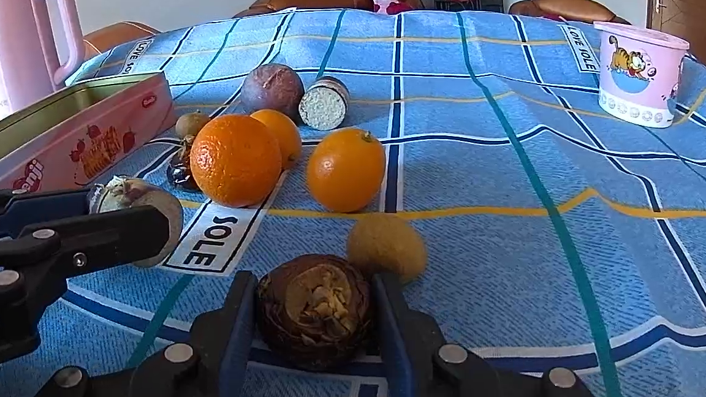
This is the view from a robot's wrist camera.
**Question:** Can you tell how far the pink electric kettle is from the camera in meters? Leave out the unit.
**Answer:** 0.397

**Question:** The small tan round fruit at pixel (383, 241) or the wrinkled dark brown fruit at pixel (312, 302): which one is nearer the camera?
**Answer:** wrinkled dark brown fruit

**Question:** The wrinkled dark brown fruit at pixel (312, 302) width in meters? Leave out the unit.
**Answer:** 0.033

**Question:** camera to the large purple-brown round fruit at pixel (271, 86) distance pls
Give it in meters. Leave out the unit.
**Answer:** 0.254

